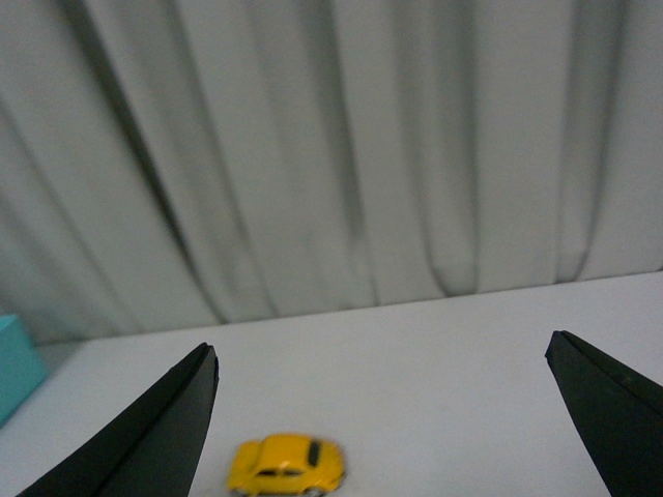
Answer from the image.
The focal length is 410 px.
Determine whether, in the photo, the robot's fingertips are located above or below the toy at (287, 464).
above
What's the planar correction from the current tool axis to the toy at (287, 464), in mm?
left by 47; down by 267
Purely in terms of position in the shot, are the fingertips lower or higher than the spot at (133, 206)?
lower
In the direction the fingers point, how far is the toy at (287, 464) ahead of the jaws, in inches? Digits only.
5.5
